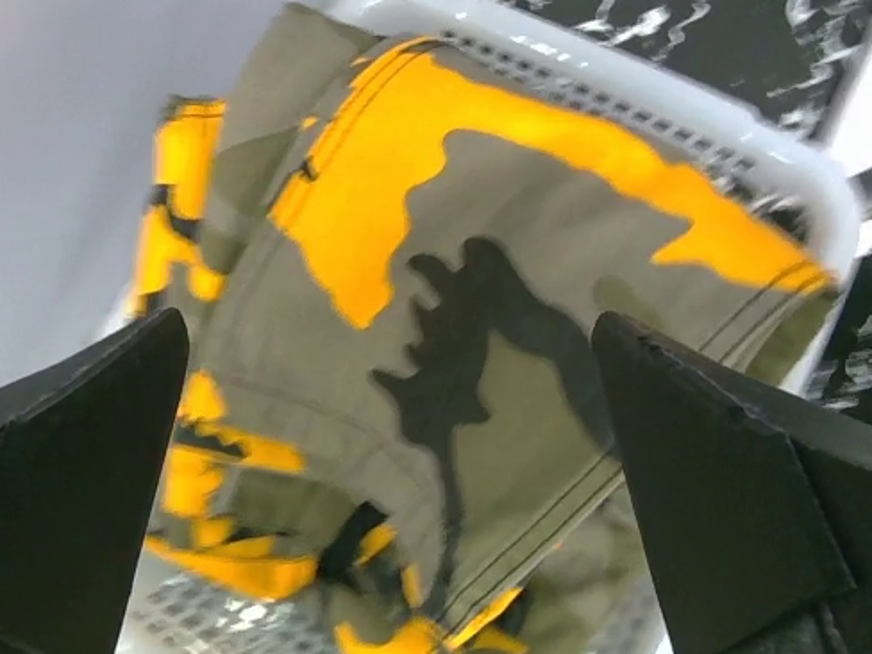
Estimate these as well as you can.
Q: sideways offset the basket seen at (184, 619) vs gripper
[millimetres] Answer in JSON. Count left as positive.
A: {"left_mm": 108}
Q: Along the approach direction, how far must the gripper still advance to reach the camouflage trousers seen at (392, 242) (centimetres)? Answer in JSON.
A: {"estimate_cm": 10.0}
